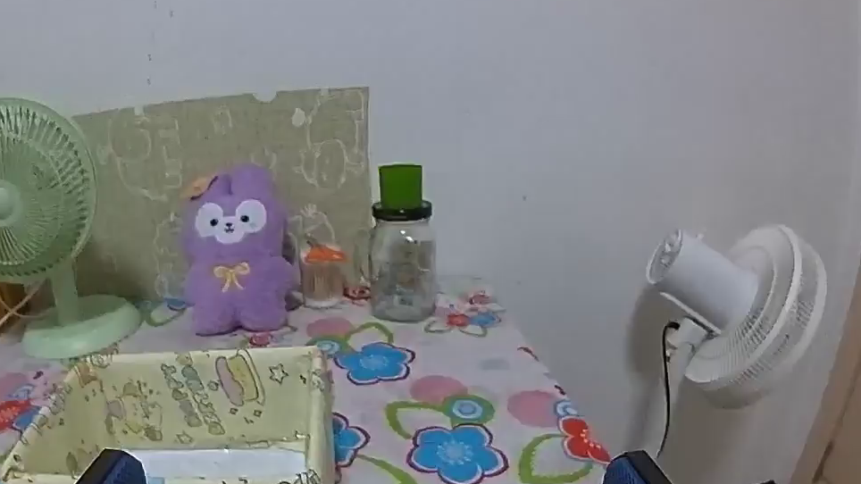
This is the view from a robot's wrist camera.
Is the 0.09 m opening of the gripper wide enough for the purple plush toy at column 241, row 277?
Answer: No.
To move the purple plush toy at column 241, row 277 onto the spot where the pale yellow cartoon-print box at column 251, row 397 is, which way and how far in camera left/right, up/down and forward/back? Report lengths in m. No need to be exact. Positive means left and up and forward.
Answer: (-0.06, -0.10, -0.24)
